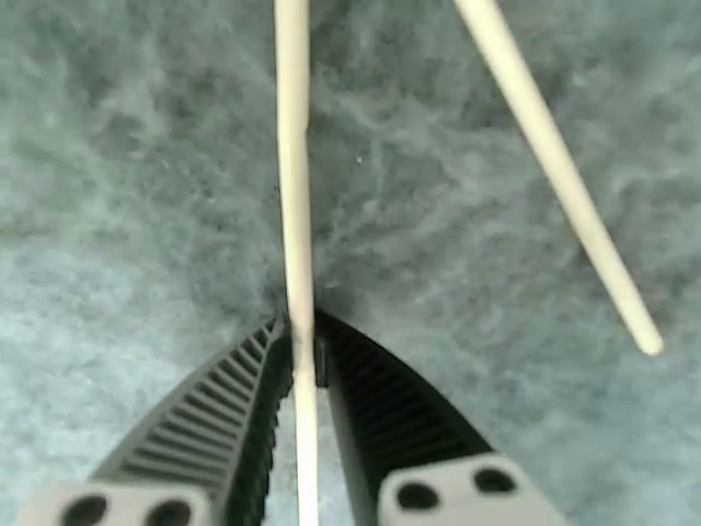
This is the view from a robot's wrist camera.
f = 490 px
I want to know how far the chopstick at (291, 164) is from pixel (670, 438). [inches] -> Roughly 6 in
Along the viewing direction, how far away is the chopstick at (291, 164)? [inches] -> Roughly 4 in
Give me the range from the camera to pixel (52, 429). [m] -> Roughly 0.14 m
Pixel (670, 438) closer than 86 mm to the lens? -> No
